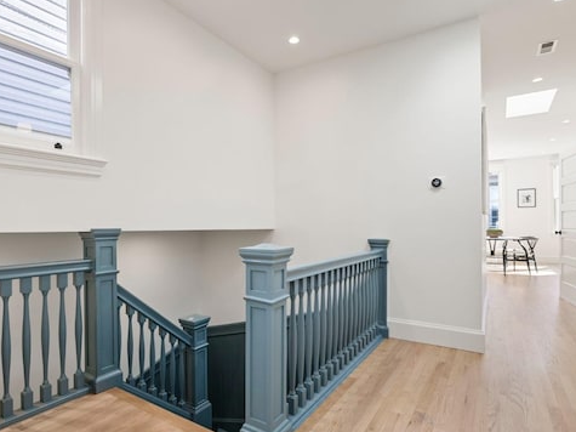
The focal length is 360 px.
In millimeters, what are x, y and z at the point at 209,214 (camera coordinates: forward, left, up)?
(3628, 819, 17)

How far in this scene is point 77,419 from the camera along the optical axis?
192 centimetres

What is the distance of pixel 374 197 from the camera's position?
12.6 feet

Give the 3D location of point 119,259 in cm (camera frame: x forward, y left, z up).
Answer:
(374, 183, -47)

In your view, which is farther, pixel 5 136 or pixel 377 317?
pixel 377 317

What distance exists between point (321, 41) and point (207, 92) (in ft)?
4.26

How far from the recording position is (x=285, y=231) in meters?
4.45

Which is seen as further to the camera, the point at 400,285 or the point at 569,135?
the point at 569,135

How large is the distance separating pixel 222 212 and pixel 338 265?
1.62 meters

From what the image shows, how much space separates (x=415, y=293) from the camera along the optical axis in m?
3.60

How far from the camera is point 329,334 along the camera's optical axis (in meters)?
2.59

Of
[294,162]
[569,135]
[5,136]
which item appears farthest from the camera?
[569,135]

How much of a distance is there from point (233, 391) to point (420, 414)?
7.53 ft

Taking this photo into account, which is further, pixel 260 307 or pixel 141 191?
pixel 141 191

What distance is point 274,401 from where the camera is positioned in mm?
1748

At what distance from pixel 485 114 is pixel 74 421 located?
6621 millimetres

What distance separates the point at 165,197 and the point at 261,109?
1.80m

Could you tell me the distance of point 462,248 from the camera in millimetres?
3389

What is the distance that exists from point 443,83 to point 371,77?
72cm

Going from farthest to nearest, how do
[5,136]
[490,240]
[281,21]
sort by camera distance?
1. [490,240]
2. [281,21]
3. [5,136]

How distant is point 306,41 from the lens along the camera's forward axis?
12.5 feet

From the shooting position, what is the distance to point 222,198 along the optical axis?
3.80 m

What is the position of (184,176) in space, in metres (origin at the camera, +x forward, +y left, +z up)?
(3.34, 0.99, 0.37)
